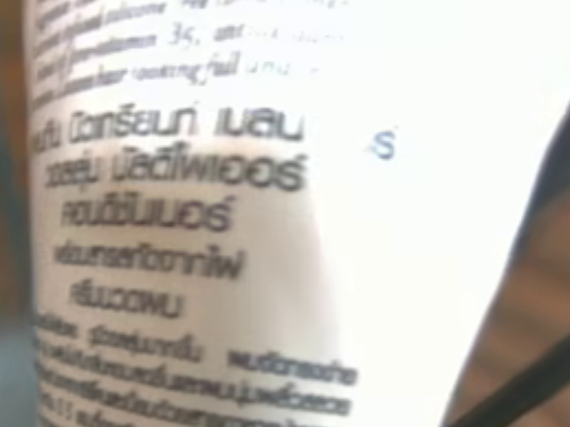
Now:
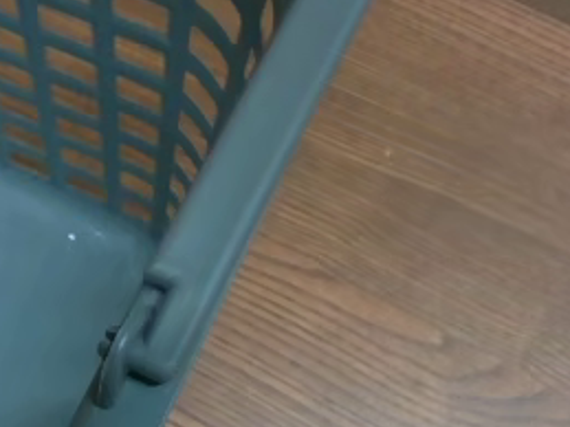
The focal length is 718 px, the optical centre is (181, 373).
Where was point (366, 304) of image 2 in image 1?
out of view
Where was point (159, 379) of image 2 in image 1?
moved
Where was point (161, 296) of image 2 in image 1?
moved
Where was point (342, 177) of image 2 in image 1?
hidden
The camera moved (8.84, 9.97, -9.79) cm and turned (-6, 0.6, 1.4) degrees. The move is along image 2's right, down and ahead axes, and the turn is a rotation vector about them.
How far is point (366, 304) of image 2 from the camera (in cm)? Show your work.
Match in image 1: out of view, so can't triangulate
Estimated depth: about 44.0 cm
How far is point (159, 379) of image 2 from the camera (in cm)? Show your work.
Match in image 1: it moved, so can't triangulate
Estimated depth: about 14.0 cm
